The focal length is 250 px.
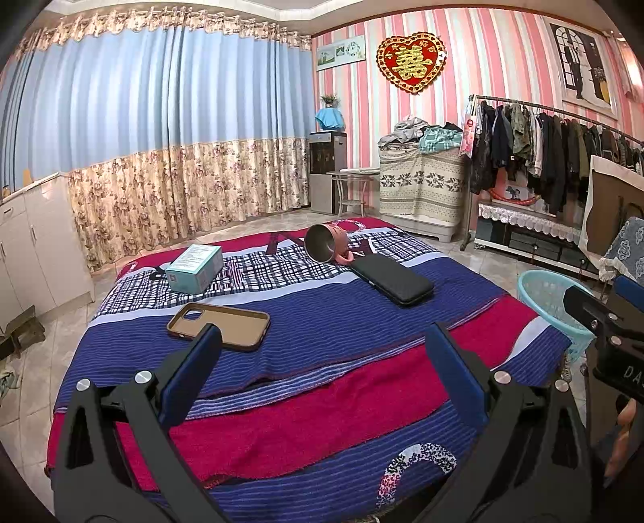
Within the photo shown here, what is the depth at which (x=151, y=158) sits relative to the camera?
1.765 m

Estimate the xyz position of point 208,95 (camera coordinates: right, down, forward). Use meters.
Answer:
(-1.156, -1.630, 1.959)

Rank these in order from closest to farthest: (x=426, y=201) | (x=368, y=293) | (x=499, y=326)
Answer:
(x=499, y=326), (x=368, y=293), (x=426, y=201)

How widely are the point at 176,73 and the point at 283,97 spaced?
4.515 ft

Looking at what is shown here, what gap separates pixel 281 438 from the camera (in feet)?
0.573

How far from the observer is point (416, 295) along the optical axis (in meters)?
0.367

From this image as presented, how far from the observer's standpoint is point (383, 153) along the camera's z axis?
2.155 meters

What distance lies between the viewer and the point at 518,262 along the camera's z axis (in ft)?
5.260

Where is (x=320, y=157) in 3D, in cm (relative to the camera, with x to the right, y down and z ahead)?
(-1.3, -120.7, 290.8)

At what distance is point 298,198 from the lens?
3191 millimetres

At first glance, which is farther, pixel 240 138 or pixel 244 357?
pixel 240 138

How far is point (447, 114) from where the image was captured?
6.520ft

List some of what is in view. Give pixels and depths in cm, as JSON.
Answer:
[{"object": "brown phone case", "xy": [240, 326], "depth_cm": 32.5}, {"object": "tipped-over pink cup", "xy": [326, 243], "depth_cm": 49.7}, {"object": "bed", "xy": [322, 402], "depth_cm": 21.4}, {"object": "flat black case", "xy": [393, 279], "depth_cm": 41.1}, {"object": "teal box", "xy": [195, 268], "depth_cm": 39.3}]

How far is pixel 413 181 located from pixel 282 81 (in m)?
2.028

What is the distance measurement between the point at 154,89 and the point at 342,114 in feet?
7.336

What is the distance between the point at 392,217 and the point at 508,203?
3.850 ft

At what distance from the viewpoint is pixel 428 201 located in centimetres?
201.7

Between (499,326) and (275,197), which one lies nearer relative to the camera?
(499,326)
